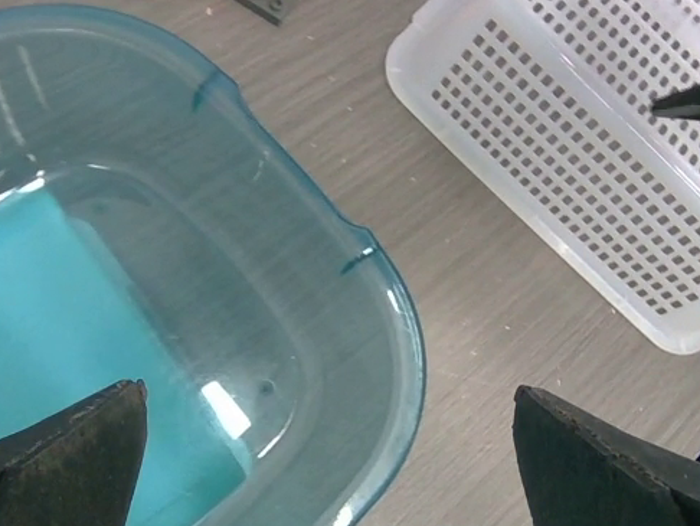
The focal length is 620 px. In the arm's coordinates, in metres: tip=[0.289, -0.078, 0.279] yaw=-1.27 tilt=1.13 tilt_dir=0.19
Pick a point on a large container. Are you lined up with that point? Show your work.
Large container: at (90, 238)
Where the gripper would land if lowered straight down: (254, 440)
Error right in the picture ~ -0.089 m
Error up in the picture ~ 0.102 m
Picture right, in the arm's axes = (cos(yaw), sin(yaw)) = (cos(-1.27), sin(-1.27)) = (0.296, -0.955)
Picture up, in the arm's axes = (-sin(yaw), cos(yaw)) = (0.955, 0.296)
Move = error right * picture right + error up * picture up = -0.089 * (0.296, -0.955) + 0.102 * (0.955, 0.296) = (0.071, 0.115) m
Target = tip + move = (0.289, -0.078) + (0.071, 0.115) = (0.360, 0.037) m
Length of the move = sqrt(0.071**2 + 0.115**2) = 0.135 m
Lined up (within 0.02 m)? 0.135 >= 0.02, so no
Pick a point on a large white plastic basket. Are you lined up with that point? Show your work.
Large white plastic basket: at (539, 54)
Where the gripper would land if lowered straight down: (254, 440)
Error right in the picture ~ 0.175 m
Error up in the picture ~ 0.246 m
Picture right, in the arm's axes = (cos(yaw), sin(yaw)) = (cos(-1.27), sin(-1.27)) = (0.296, -0.955)
Picture up, in the arm's axes = (-sin(yaw), cos(yaw)) = (0.955, 0.296)
Move = error right * picture right + error up * picture up = 0.175 * (0.296, -0.955) + 0.246 * (0.955, 0.296) = (0.287, -0.094) m
Target = tip + move = (0.289, -0.078) + (0.287, -0.094) = (0.576, -0.172) m
Length of the move = sqrt(0.287**2 + (-0.094)**2) = 0.302 m
Lined up (within 0.02 m)? 0.302 >= 0.02, so no
